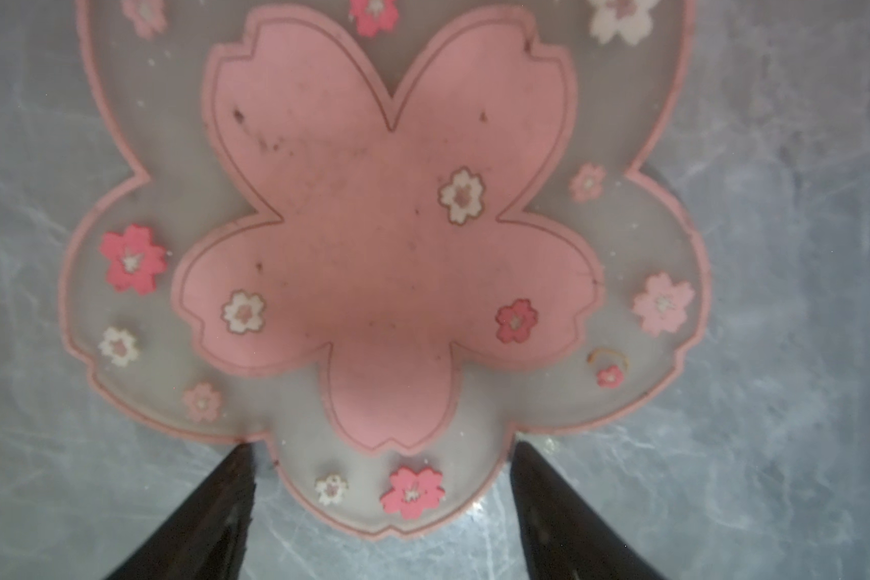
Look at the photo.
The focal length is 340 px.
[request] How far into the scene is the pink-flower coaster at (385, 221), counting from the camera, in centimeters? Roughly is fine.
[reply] It's about 8 cm away.
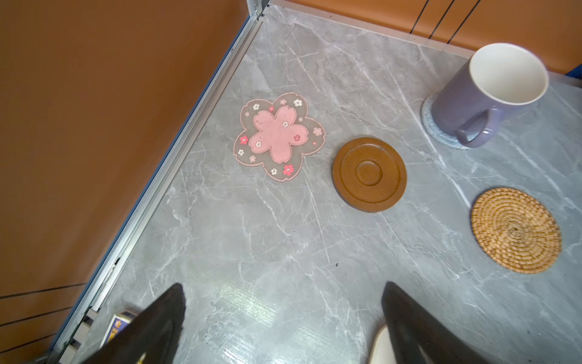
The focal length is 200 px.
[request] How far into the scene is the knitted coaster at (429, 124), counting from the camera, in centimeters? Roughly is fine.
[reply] It's about 33 cm away.
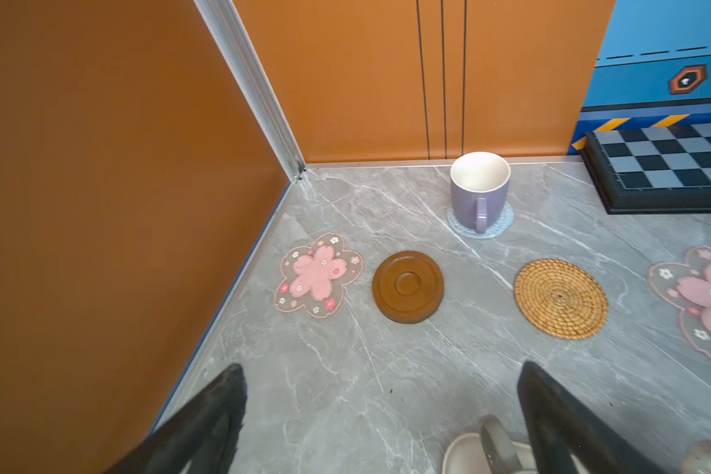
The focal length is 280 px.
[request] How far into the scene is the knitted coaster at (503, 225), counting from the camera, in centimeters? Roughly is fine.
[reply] It's about 46 cm away.
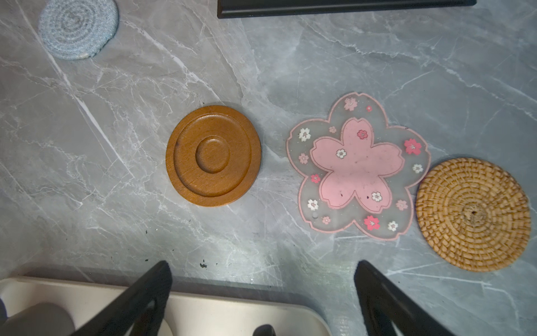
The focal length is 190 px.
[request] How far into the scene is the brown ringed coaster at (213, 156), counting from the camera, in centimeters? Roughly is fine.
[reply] It's about 22 cm away.
